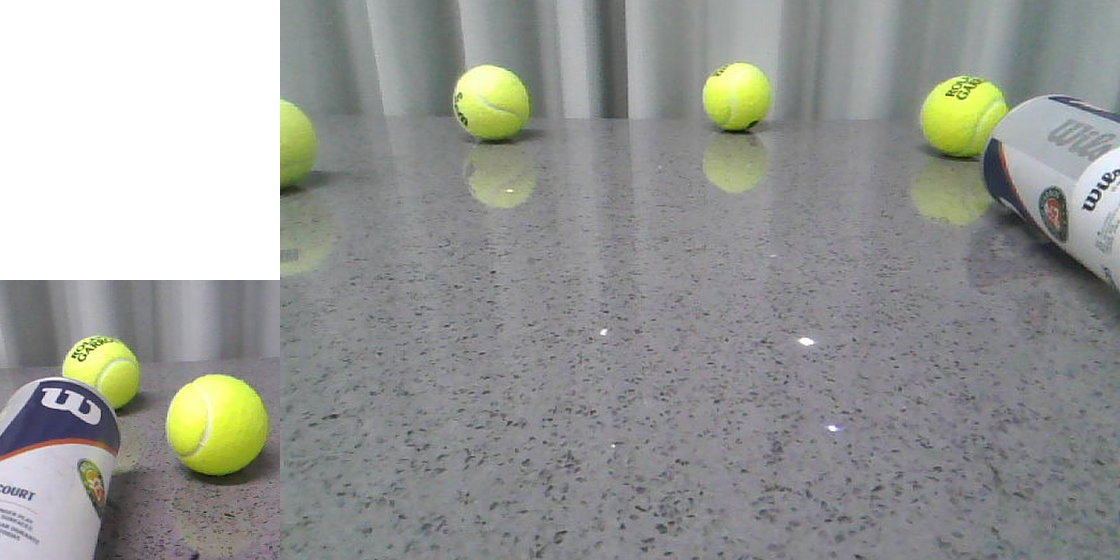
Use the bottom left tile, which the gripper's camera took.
The width across the ball at [217, 426] works out to 6.4 cm.
Comparing the can at [1, 550] and the ball at [217, 426], the more distant object is the ball.
The distance separating the can at [1, 550] and the ball at [217, 426] is roughly 17.2 cm.
